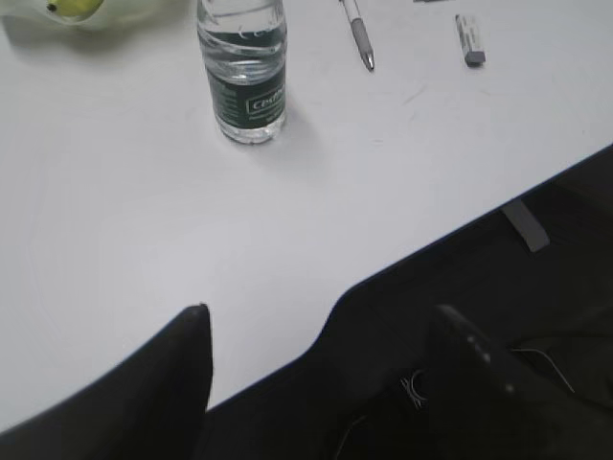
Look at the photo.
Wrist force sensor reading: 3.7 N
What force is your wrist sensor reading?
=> 3.7 N.
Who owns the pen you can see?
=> I can't tell from the photo.
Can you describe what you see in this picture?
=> A white tabletop holds a clear bottle with a green label, a pen and a few other small items, with dark gripper fingers at the bottom and a dark area beyond the table's edge.
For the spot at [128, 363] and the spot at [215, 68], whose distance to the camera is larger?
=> the spot at [215, 68]
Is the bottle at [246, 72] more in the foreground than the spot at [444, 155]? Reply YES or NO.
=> YES
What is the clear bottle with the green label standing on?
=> The white tabletop.
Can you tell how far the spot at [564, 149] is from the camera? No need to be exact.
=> approximately 40 cm
